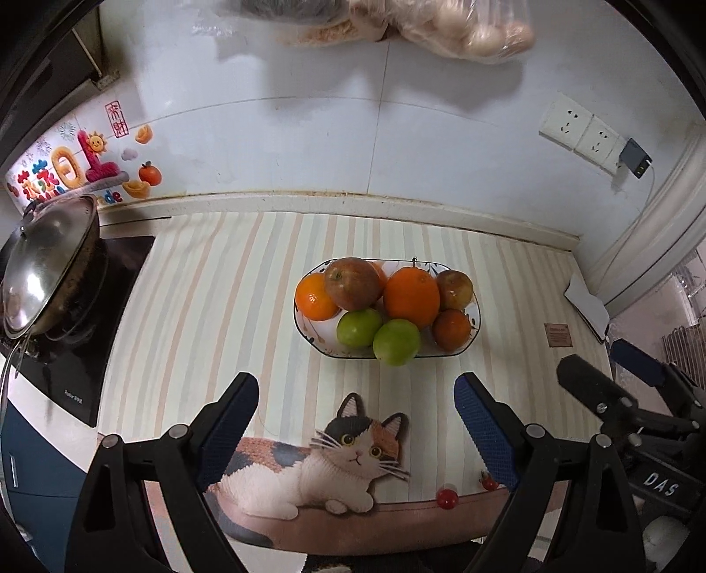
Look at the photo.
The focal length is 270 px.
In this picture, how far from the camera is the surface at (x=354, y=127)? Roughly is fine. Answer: 14 in
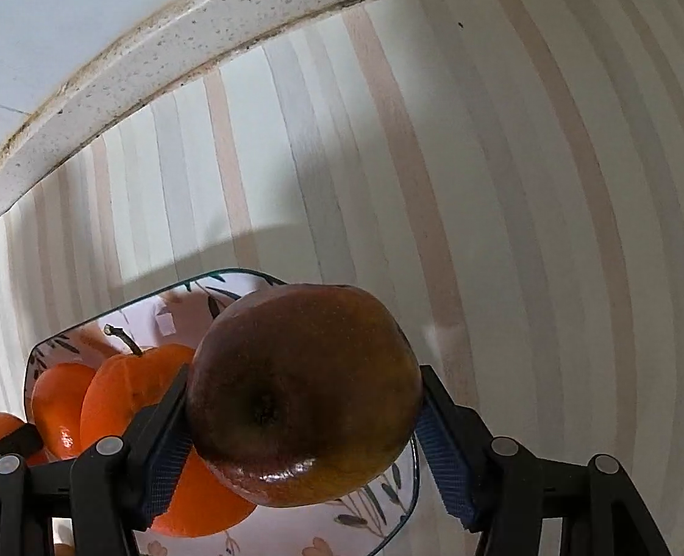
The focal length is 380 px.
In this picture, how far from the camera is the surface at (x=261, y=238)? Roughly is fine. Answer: 7 in
